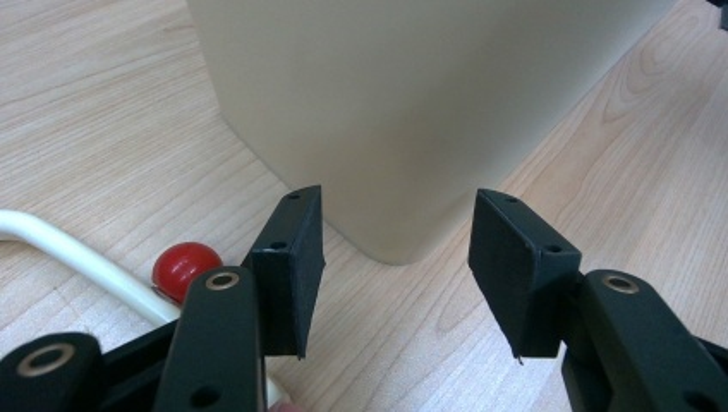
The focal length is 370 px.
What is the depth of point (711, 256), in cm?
20.3
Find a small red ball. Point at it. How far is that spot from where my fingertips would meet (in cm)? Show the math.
Where the fingertips would meet: pixel (395, 231), depth ≈ 11.4 cm
Small red ball: pixel (184, 266), depth ≈ 13.4 cm
Forward = object depth - fingertip depth = 13.4 - 11.4 = 2.0 cm
Right of the fingertips ≈ -7.5 cm
Down from the fingertips ≈ 1.4 cm
Distance = √(forward² + right² + down²) = √(2.0² + (-7.5)² + 1.4²) = 7.9 cm
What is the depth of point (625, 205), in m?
0.21
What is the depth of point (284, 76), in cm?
10.9
